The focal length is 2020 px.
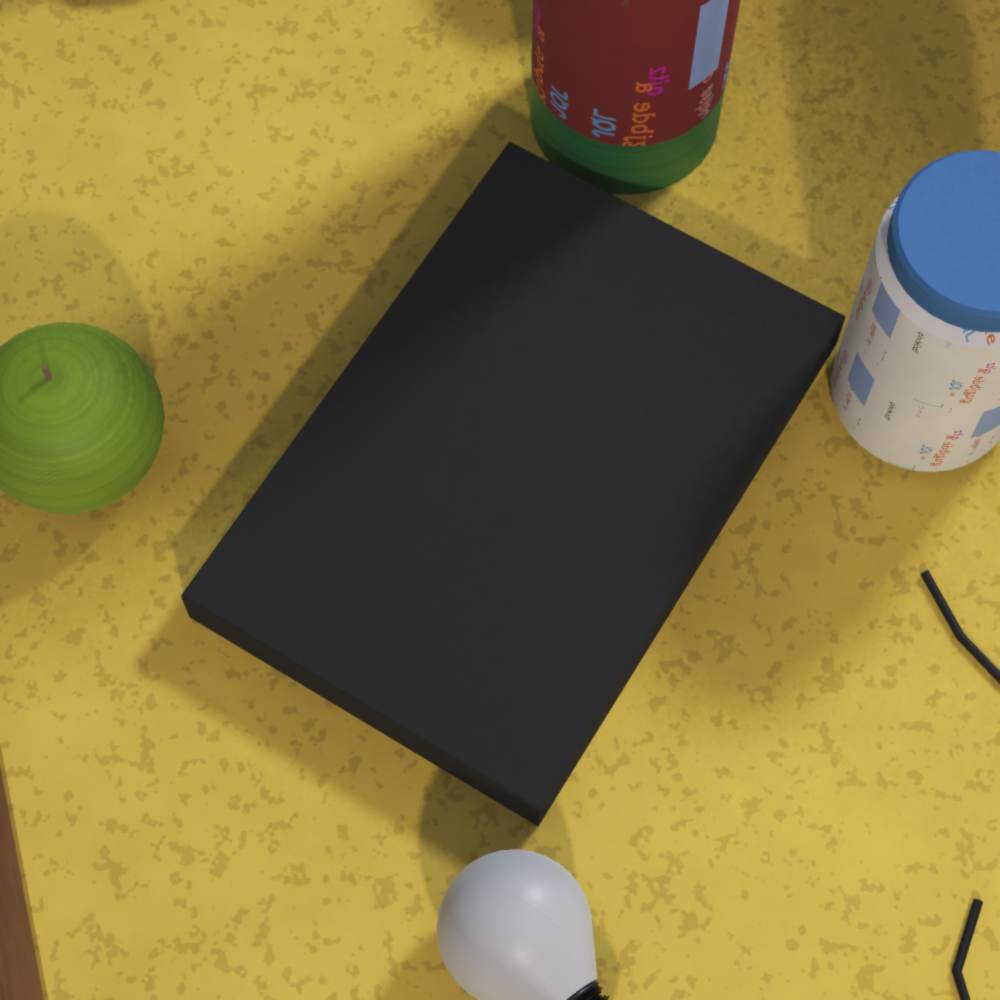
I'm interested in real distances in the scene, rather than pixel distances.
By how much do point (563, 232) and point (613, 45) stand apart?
9.4 centimetres

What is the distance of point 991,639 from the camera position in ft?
2.757

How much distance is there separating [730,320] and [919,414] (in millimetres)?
97

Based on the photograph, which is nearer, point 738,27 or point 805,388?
point 805,388

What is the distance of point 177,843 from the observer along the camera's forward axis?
2.643 feet

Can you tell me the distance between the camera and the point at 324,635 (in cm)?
81.2

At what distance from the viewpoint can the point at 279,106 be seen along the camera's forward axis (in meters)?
0.945

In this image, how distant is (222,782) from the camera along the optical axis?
0.816m

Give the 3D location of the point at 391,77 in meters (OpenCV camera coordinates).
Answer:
(-0.051, -0.199, 0.951)

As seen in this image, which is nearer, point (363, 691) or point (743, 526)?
point (363, 691)

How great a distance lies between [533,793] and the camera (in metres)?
0.786

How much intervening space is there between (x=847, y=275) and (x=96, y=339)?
13.14 inches

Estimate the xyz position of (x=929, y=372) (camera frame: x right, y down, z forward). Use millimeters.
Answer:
(167, -50, 787)

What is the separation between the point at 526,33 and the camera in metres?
0.961

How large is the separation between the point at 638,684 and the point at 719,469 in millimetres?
95

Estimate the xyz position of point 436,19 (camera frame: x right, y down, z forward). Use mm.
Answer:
(-30, -229, 964)

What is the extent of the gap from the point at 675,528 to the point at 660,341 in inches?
3.41

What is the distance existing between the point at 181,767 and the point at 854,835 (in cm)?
27.2

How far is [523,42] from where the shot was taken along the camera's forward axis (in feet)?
3.147

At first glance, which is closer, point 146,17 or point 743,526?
point 743,526

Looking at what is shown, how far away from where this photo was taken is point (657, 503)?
2.740ft

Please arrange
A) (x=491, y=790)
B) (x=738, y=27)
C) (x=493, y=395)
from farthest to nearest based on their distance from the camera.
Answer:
(x=738, y=27)
(x=493, y=395)
(x=491, y=790)

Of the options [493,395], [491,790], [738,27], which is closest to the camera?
[491,790]
